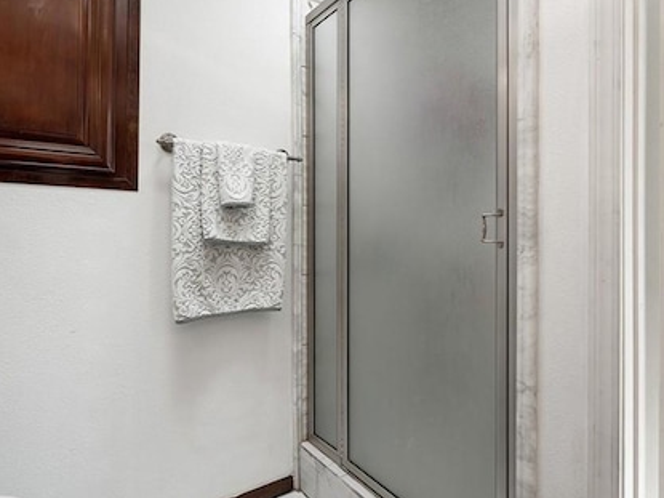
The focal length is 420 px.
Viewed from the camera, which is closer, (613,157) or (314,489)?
(613,157)

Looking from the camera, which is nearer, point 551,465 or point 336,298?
point 551,465

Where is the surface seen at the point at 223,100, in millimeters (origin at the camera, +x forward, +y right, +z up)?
(1602, -422, 579)

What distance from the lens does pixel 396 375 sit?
1.40 meters

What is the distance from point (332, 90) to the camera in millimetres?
1648

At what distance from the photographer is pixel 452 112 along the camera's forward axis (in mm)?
1153

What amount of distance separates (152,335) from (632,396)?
4.54 ft

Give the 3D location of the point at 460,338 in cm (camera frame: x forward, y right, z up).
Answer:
(116, 35, -24)

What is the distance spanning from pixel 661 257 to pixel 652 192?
13 centimetres

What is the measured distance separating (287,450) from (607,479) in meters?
1.30

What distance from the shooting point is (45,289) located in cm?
131

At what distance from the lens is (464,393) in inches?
45.6

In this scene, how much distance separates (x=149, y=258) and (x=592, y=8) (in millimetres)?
1434

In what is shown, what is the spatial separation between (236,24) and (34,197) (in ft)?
3.15

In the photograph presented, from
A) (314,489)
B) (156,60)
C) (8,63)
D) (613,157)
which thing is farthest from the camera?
(314,489)

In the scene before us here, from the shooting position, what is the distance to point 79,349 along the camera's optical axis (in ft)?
4.51

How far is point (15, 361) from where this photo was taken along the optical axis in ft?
4.18

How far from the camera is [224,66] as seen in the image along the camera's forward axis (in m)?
1.60

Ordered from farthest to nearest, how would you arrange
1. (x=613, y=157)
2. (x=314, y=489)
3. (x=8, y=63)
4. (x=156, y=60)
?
(x=314, y=489) → (x=156, y=60) → (x=8, y=63) → (x=613, y=157)

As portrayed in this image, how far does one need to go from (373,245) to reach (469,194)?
17.3 inches

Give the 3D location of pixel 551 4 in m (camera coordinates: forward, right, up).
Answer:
(0.87, 0.47, 0.52)

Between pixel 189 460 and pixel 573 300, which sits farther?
pixel 189 460

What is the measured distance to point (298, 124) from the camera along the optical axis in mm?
1784
